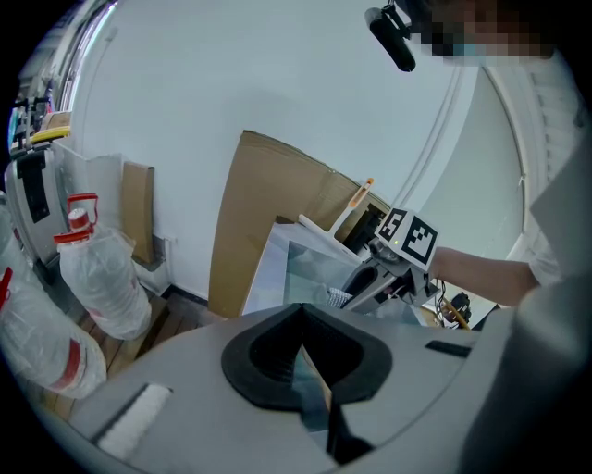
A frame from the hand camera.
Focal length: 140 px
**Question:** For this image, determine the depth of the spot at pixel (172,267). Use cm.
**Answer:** Seen from the camera, the spot at pixel (172,267) lies at a depth of 63.2cm.

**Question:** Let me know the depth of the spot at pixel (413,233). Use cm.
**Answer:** Relative to the camera, the spot at pixel (413,233) sits at a depth of 15.3cm.

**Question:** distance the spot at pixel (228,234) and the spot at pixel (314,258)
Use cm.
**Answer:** Between the spot at pixel (228,234) and the spot at pixel (314,258), the distance is 34.9cm.

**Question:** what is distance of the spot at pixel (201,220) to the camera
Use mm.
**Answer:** Along the camera's viewing axis, the spot at pixel (201,220) is 499mm out.

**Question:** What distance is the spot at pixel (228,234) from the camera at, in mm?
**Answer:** Seen from the camera, the spot at pixel (228,234) lies at a depth of 507mm.

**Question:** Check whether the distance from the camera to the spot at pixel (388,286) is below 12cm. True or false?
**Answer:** False.

